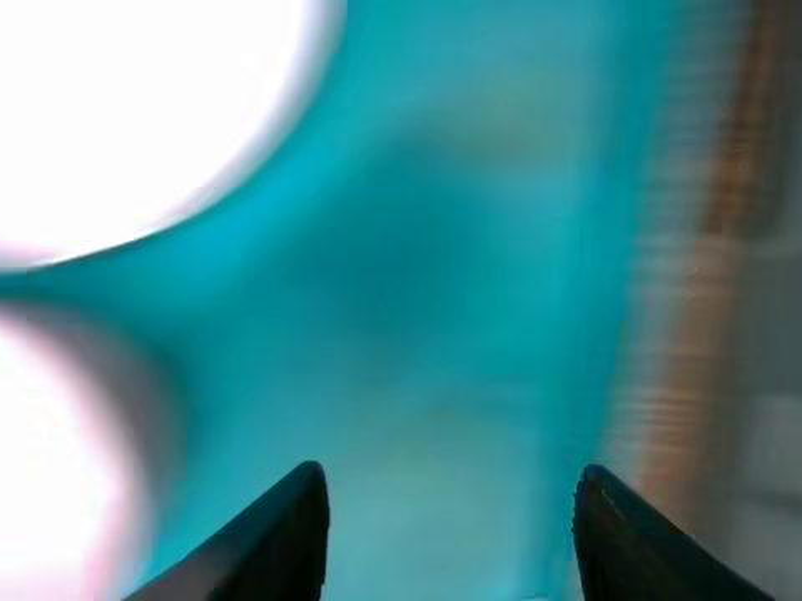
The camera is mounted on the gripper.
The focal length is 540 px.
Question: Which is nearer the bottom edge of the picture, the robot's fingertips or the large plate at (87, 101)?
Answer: the robot's fingertips

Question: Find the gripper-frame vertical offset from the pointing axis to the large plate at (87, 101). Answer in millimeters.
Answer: up 57 millimeters

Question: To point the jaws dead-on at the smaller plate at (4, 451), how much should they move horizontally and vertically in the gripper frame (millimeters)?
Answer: left 155 millimeters, down 55 millimeters

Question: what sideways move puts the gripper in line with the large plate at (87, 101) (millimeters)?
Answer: left 116 millimeters

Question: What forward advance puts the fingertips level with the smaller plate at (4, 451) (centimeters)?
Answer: 7.5 centimeters

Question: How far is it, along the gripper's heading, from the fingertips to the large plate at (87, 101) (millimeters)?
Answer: 109 millimeters

